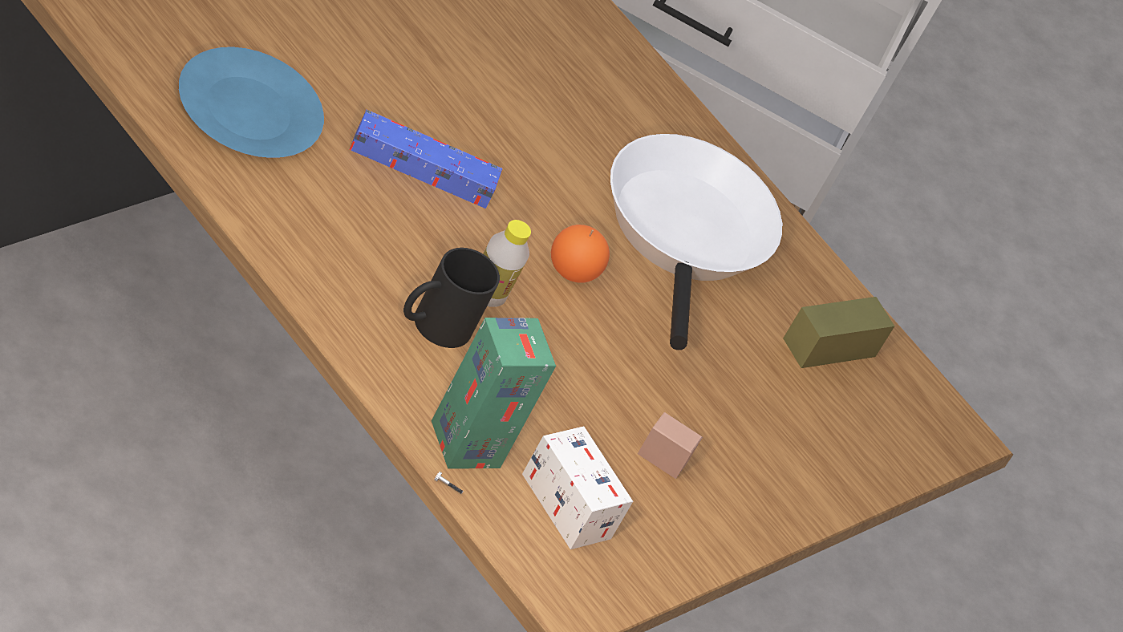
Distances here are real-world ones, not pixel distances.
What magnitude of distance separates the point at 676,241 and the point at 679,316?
0.21m

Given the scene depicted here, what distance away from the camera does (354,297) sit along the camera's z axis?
4773 millimetres

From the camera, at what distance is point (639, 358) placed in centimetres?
488.4

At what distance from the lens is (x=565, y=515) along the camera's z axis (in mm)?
4617

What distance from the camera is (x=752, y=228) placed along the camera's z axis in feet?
16.77

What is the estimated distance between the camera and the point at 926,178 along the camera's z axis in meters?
6.76

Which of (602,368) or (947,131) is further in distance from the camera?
(947,131)

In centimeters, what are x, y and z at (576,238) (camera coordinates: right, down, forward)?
(1.9, -9.7, 489.0)

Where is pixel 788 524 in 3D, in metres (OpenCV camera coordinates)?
(0.278, 0.256, 4.782)

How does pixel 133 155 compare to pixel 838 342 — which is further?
pixel 133 155

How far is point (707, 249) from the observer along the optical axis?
505.9 centimetres

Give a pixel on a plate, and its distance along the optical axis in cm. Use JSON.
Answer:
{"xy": [251, 102], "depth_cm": 493.3}

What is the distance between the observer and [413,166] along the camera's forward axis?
4941 mm

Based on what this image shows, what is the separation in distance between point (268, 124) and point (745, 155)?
0.68m

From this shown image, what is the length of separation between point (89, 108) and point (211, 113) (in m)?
0.87

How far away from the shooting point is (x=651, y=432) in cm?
473.8

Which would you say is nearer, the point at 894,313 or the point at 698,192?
the point at 698,192

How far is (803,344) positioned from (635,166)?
33.9 cm
